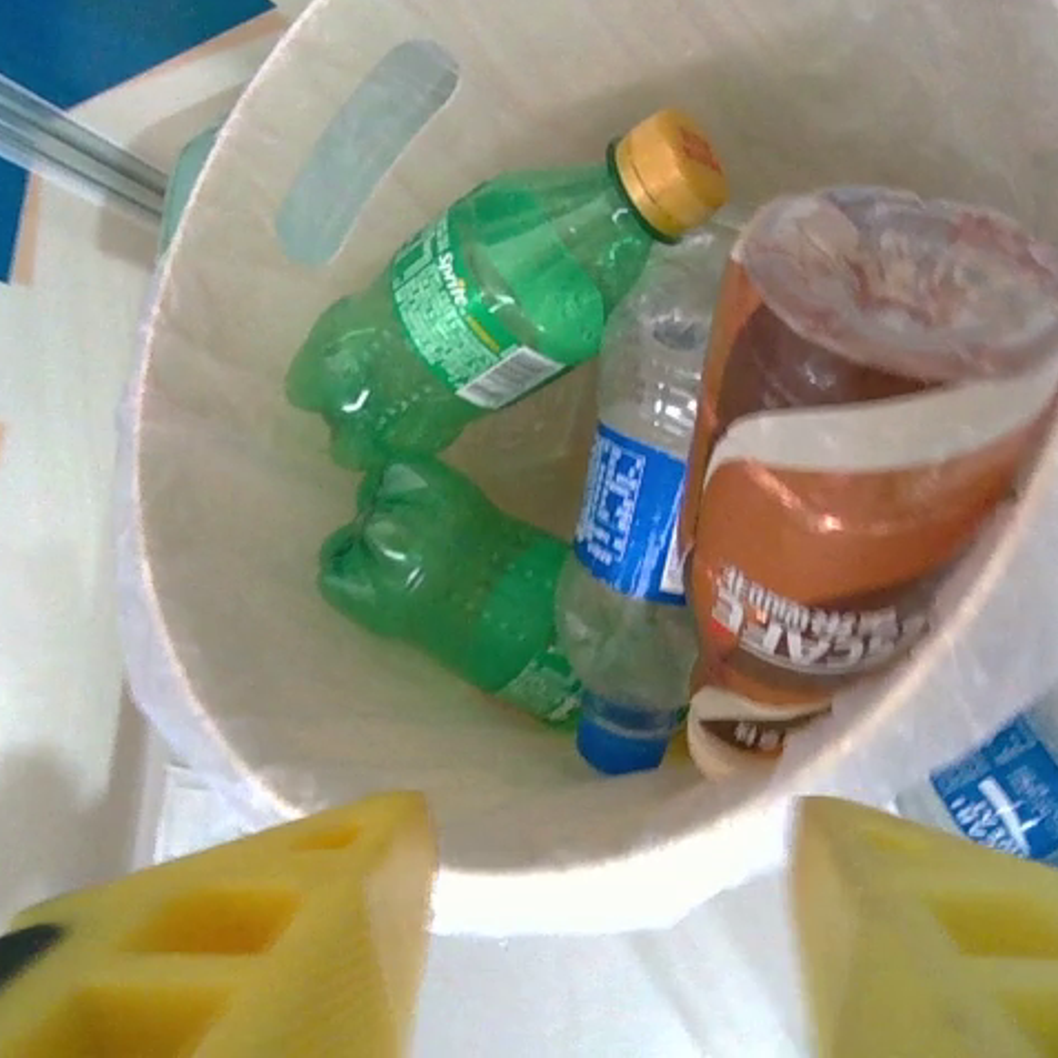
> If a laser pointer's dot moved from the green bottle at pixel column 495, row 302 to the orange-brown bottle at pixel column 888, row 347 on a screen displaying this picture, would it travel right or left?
right
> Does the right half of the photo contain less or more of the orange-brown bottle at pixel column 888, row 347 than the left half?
more
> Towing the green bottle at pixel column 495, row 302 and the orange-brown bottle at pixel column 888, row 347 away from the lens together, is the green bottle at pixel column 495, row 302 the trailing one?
no
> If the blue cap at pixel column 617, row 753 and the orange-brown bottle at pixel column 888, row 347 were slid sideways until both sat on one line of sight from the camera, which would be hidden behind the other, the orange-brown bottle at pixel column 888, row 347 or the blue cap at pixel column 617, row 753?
the blue cap
